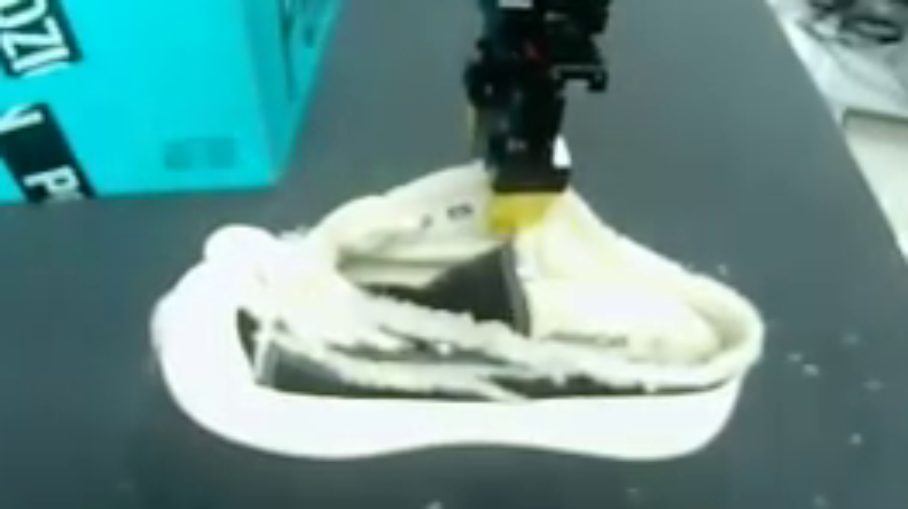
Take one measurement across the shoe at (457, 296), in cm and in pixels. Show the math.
True span: about 11.4 cm
Endpoints: (456, 443), (459, 168)
Span in the image = sqrt((459 - 456)^2 + (443 - 168)^2) = 275 px
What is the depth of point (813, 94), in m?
0.529
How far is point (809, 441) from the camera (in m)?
0.319
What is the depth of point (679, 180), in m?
0.443
